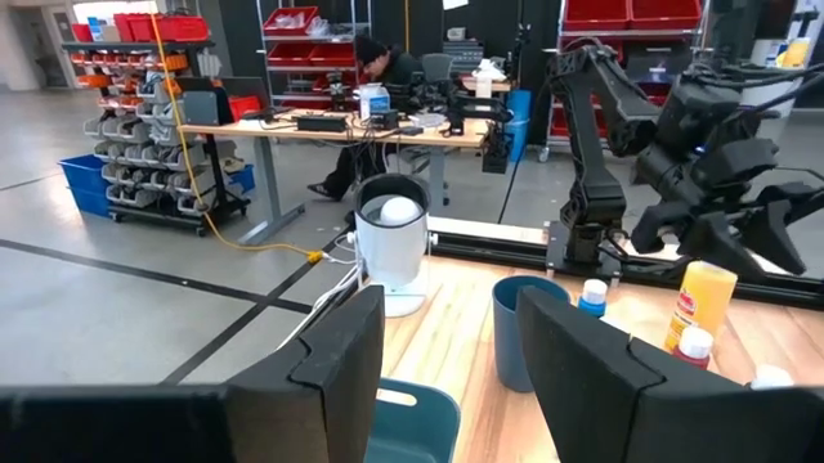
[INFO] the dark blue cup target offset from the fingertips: Right: 9.8 cm / down: 24.9 cm / forward: 30.4 cm
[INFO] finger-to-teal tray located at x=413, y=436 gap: 36.1 cm
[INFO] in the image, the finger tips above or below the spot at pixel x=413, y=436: Above
